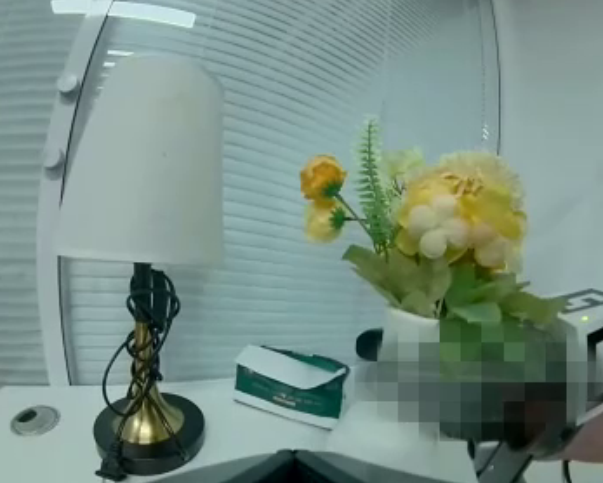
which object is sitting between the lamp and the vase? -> A green and white box
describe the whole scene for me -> A white tabletop holds a lamp with a white shade and a gold and black base, a green and white box, and a white vase of yellow and orange flowers with green leaves. Behind them are a glass partition with closed white blinds and a plain wall. Part of the right side, around the vase, is pixelated, and some dark and light equipment shows at the right edge.
Of the two, the green-and-white packet @ (292, 383) and the point at (265, 105), which is closest to the camera? -> That's the green-and-white packet @ (292, 383).
depth of the point at (233, 402) relative to the point at (454, 193), how much more
Give it in metres. A rough figure will do. -> The gap is 0.16 meters.
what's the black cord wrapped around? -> The lamp's stem
